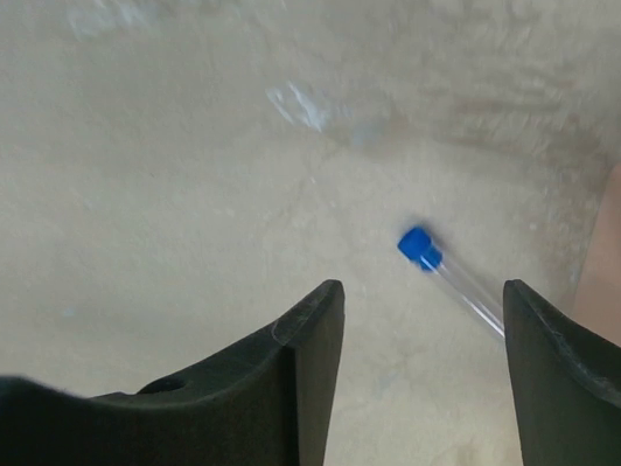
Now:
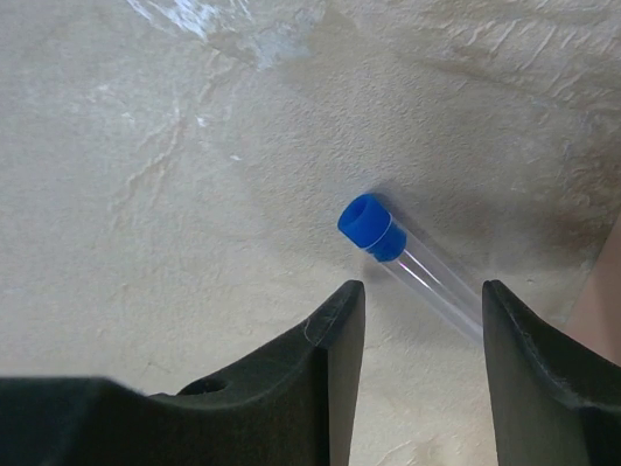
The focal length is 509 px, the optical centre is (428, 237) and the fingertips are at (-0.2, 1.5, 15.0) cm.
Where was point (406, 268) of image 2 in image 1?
[444, 280]
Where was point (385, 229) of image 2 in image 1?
[428, 250]
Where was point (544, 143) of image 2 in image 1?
[531, 188]
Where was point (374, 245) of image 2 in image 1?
[421, 263]
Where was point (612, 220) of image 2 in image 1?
[587, 243]
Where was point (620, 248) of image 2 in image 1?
[593, 261]
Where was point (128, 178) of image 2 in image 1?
[265, 220]
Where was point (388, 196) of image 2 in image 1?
[429, 227]
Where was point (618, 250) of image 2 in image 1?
[595, 266]
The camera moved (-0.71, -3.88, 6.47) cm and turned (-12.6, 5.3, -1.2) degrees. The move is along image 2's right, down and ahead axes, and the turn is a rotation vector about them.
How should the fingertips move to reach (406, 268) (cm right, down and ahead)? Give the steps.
Match in image 1: (444, 280)
Lens distortion: small
With the camera's turn undone = (444, 280) rotated by (12.6, -5.3, 1.2) degrees = (397, 167)
Disparity in y = 167 - 268 = -101 px
Pixels from centre = 167 - 237 = -70 px
Depth = (focal length · move down - pixels from centre · move ahead) / disparity = (509 · (-3.88) - (-70) · 6.47) / (-101) = (-1974.92 - (-452.9)) / (-101) = -1522.02 / (-101) = 15.1 cm
Right of the camera = (x - centre x) · depth / focal length = (406 - 428) · 15.1 / 509 = -0.7 cm
Down from the camera = (y - centre y) · depth / focal length = (268 - 237) · 15.1 / 509 = 0.9 cm
Offset = (right, down, depth) - fingertips = (-0.7, 0.9, 15.1) - (-0.2, 1.5, 15.0) = (-0.5, -0.6, 0.1) cm
Between the fingers? yes
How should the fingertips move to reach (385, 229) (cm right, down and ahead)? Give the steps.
Match in image 1: (428, 250)
Lens distortion: small
With the camera's turn undone = (428, 250) rotated by (12.6, -5.3, 1.2) degrees = (381, 136)
Disparity in y = 136 - 229 = -93 px
Pixels from centre = 136 - 237 = -101 px
Depth = (focal length · move down - pixels from centre · move ahead) / disparity = (509 · (-3.88) - (-101) · 6.47) / (-93) = (-1974.92 - (-653.47)) / (-93) = -1321.45 / (-93) = 14.2 cm
Right of the camera = (x - centre x) · depth / focal length = (385 - 428) · 14.2 / 509 = -1.2 cm
Down from the camera = (y - centre y) · depth / focal length = (229 - 237) · 14.2 / 509 = -0.2 cm
Offset = (right, down, depth) - fingertips = (-1.2, -0.2, 14.2) - (-0.2, 1.5, 15.0) = (-1.0, -1.7, -0.8) cm
Between the fingers? maybe
